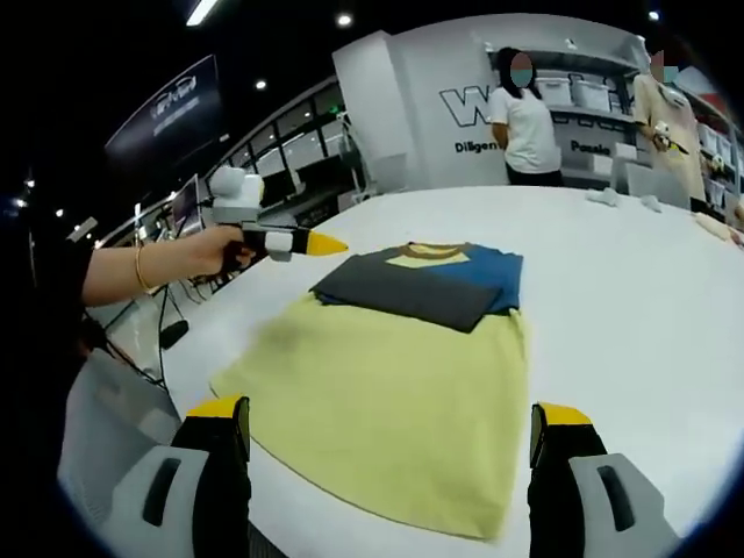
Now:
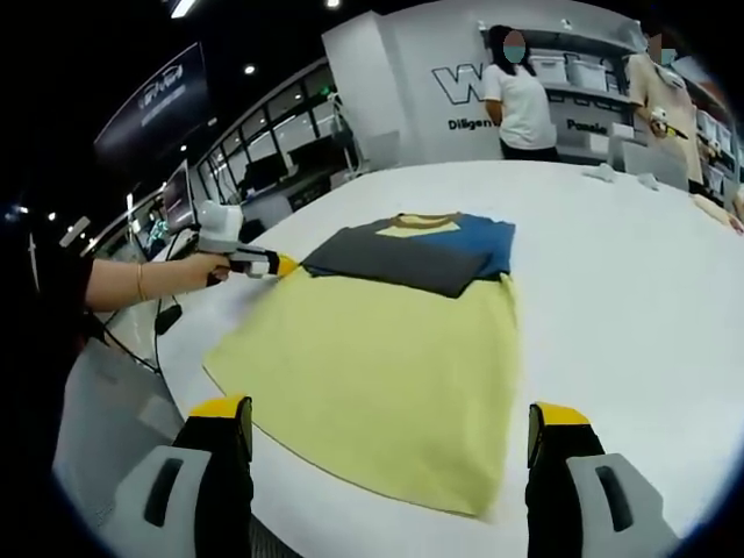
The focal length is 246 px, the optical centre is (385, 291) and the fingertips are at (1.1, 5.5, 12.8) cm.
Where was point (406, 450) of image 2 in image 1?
[415, 477]
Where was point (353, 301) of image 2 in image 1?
[365, 332]
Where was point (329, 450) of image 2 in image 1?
[336, 474]
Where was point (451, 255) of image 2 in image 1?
[462, 288]
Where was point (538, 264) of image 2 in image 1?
[546, 297]
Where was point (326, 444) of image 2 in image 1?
[333, 468]
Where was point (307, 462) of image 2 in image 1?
[312, 483]
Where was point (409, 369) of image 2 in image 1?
[421, 401]
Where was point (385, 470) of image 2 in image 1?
[392, 494]
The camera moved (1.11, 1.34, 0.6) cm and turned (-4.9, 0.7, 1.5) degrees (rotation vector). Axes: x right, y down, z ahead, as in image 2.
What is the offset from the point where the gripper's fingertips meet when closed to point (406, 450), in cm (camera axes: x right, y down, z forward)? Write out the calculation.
In image 1: (415, 477)
Lens distortion: too large to triangulate
Depth ≈ 14.4 cm
Right of the camera ≈ 1.5 cm
Down from the camera ≈ 11.0 cm
From the fingertips = (right, down, depth) − fingertips = (1.5, 11.0, 14.4) − (1.1, 5.5, 12.8) = (0.4, 5.5, 1.6) cm
If I closed now, would that point be between the fingertips? no
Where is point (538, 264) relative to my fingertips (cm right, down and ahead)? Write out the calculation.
In image 1: (546, 297)
Lens distortion: too large to triangulate
Depth ≈ 26.7 cm
Right of the camera ≈ 19.4 cm
Down from the camera ≈ -3.4 cm
From the fingertips = (right, down, depth) − fingertips = (19.4, -3.4, 26.7) − (1.1, 5.5, 12.8) = (18.3, -8.9, 13.9) cm
If I closed now, would that point be between the fingertips? no
